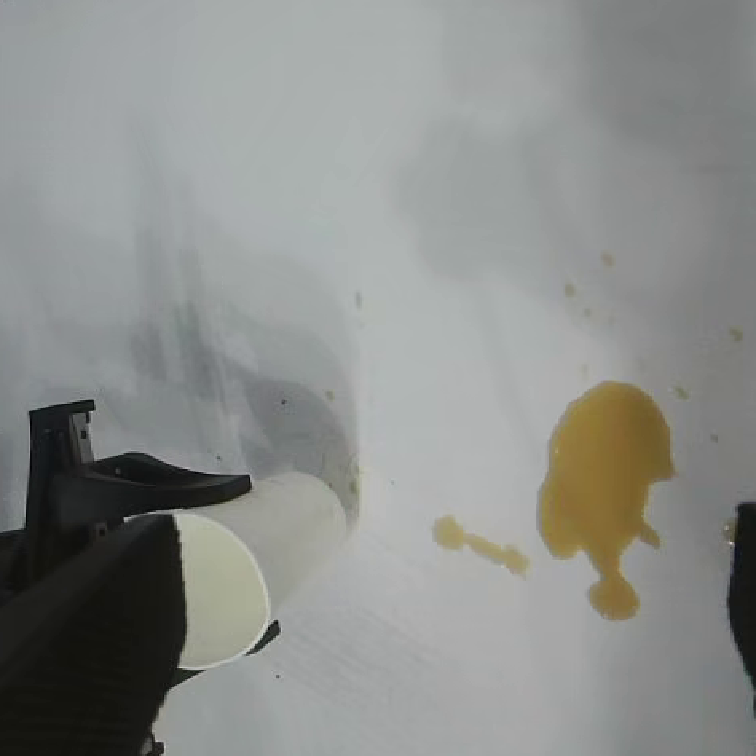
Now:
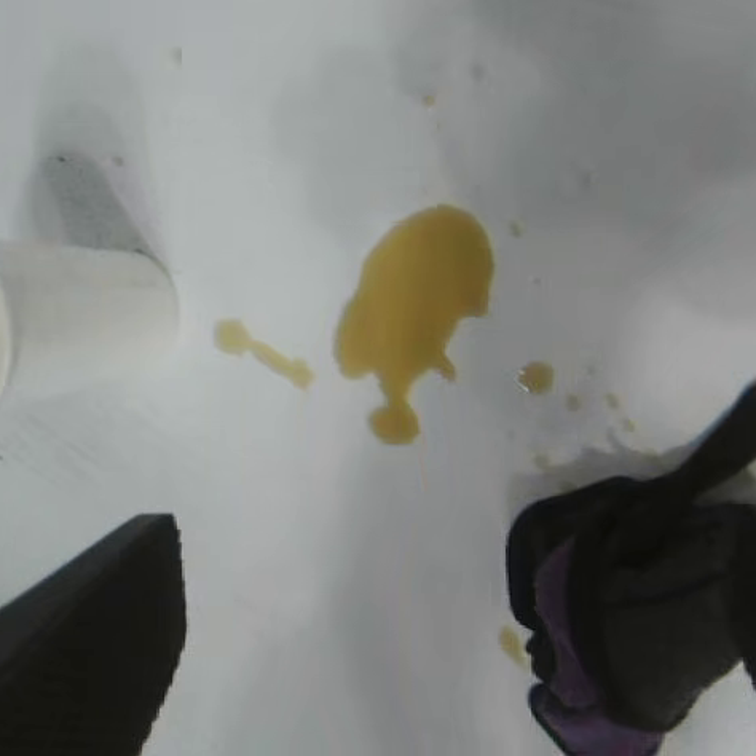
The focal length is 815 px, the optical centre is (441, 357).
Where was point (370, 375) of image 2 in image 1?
[580, 553]
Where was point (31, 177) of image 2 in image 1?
[264, 422]
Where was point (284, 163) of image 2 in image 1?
[462, 371]
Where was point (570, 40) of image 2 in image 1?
[690, 214]
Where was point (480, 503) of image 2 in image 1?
[717, 669]
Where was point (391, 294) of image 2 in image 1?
[580, 471]
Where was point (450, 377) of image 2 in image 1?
[655, 543]
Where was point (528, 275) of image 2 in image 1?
[706, 432]
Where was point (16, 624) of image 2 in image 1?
on the gripper
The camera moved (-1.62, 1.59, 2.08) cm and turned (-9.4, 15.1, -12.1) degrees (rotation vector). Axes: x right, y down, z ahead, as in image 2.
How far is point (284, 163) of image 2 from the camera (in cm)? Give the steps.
Same point in image 1: (462, 371)
Lens distortion: small
With the camera's turn undone = (462, 371) rotated by (9.4, -15.1, 12.1) degrees = (255, 216)
Parallax in y = 216 - 163 = 53 px
Pixels from centre = 216 - 357 = -141 px
Depth = (focal length * move down - pixels from centre * move ahead) / parallax = (815 * 1.59 - (-141) * 2.08) / 53 = (1295.85 - (-293.28)) / 53 = 1589.13 / 53 = 30.0 cm
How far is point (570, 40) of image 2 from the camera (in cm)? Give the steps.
Same point in image 1: (690, 214)
Lens distortion: small
With the camera's turn undone = (690, 214) rotated by (9.4, -15.1, 12.1) degrees = (512, 115)
Parallax in y = 115 - 40 = 75 px
Pixels from centre = 115 - 357 = -242 px
Depth = (focal length * move down - pixels from centre * move ahead) / parallax = (815 * 1.59 - (-242) * 2.08) / 75 = (1295.85 - (-503.36)) / 75 = 1799.21 / 75 = 24.0 cm
